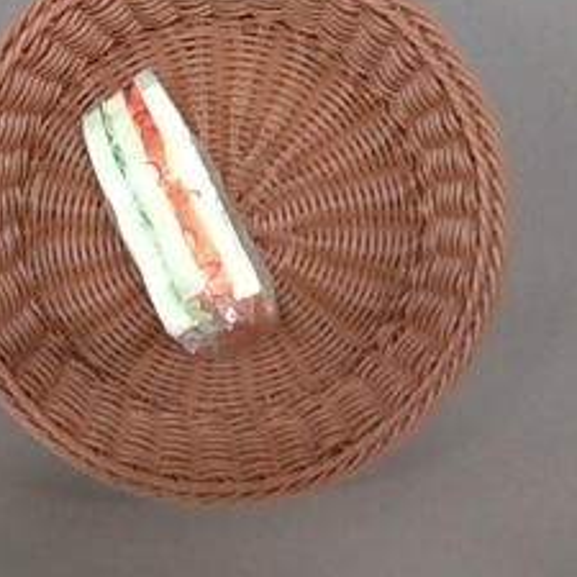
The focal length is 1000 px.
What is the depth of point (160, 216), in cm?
46.6
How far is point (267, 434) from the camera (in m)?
0.565
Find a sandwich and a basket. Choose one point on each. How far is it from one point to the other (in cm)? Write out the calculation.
Sandwich: at (178, 214), depth ≈ 46.4 cm
Basket: at (401, 311), depth ≈ 55.3 cm
Difference in the image plane ≈ 12.8 cm
Depth difference = 55.3 − 46.4 = 8.9 cm
Distance = √(difference in the image plane² + depth difference²) = √(12.8² + 8.9²) = 15.6 cm
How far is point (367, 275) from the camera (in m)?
0.554
